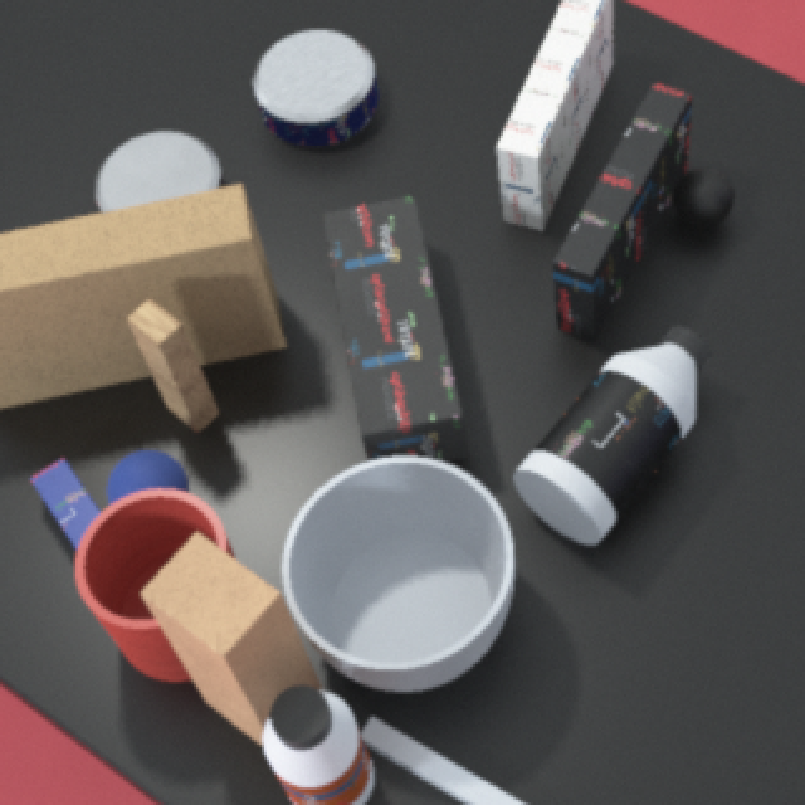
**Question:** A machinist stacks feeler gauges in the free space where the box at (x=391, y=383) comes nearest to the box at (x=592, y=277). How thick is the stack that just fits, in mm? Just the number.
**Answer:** 73

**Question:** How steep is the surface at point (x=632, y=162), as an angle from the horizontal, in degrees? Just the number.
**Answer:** 0

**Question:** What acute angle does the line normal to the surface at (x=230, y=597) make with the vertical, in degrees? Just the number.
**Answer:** 0

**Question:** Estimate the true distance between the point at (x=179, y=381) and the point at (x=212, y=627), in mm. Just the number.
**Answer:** 228

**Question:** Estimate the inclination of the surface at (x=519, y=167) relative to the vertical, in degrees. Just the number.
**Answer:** 1

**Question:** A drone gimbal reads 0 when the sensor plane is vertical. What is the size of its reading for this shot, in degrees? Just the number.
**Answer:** 59

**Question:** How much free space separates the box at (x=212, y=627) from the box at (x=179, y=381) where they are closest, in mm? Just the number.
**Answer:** 152

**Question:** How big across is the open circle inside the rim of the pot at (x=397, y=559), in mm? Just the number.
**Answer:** 121

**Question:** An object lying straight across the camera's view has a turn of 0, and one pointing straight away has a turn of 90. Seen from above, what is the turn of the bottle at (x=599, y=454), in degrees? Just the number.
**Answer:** 50

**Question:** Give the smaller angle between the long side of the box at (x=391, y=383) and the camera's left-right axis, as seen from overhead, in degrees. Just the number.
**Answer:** 80

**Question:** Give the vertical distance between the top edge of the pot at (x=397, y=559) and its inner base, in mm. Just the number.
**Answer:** 68

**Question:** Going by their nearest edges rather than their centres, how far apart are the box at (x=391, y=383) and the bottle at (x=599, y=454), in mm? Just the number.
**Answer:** 43

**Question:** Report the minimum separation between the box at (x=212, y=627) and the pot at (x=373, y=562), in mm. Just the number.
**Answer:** 9

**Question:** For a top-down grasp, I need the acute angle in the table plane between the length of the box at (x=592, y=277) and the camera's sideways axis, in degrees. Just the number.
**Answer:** 62

